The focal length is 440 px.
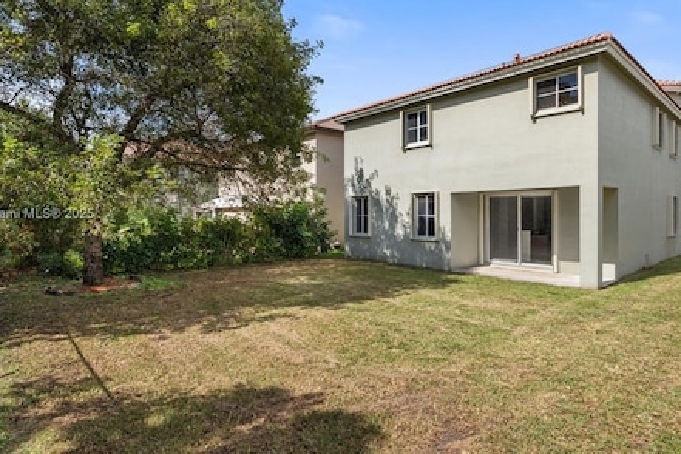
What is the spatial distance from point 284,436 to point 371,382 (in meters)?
1.38

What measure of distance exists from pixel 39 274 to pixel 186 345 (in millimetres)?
8864

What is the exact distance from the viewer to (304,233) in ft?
59.3

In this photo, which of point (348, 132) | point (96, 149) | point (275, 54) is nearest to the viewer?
point (96, 149)

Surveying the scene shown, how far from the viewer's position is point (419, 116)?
14267mm

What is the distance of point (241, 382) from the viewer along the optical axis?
529cm

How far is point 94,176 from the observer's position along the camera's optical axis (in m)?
8.34

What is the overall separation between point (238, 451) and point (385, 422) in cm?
128

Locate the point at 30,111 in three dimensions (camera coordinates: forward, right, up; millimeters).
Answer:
(10148, -6496, 2463)

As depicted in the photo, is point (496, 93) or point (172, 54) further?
point (496, 93)

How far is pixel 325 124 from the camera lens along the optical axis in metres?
24.1

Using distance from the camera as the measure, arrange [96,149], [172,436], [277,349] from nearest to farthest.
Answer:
[172,436] < [277,349] < [96,149]

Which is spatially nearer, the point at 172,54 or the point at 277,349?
the point at 277,349

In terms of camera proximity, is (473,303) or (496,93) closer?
(473,303)

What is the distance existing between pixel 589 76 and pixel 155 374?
411 inches

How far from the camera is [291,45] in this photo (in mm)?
11670

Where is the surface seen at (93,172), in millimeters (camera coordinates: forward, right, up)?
(8399, -4323, 992)

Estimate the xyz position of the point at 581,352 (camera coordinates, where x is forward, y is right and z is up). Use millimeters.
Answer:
(5666, 3252, -1691)

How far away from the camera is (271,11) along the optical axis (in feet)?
36.3

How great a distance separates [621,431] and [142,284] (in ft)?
36.4

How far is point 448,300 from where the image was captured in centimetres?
922

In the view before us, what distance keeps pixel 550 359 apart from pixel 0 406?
241 inches

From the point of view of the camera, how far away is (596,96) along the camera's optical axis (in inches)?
374
